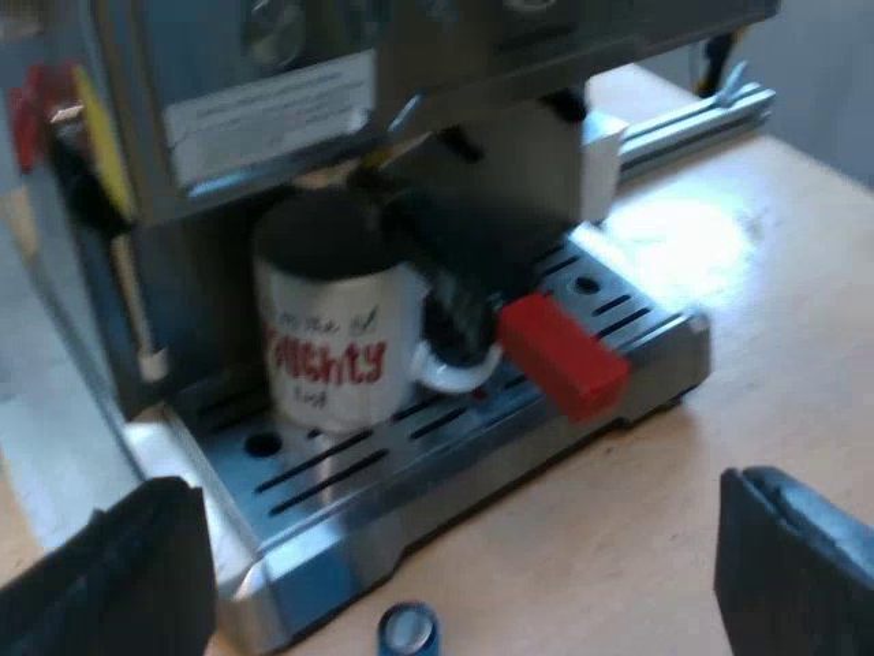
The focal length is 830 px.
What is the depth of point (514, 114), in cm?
47.7
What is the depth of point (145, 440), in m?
0.42
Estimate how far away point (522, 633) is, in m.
0.40
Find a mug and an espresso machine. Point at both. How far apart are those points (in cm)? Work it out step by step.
Mug: at (342, 299), depth ≈ 36.3 cm
Espresso machine: at (195, 105), depth ≈ 24.1 cm
Gap across the image ≈ 5.5 cm
Depth gap = 36.3 - 24.1 = 12.2 cm
Total distance = √(gap across the image² + depth gap²) = √(5.5² + 12.2²) = 13.4 cm
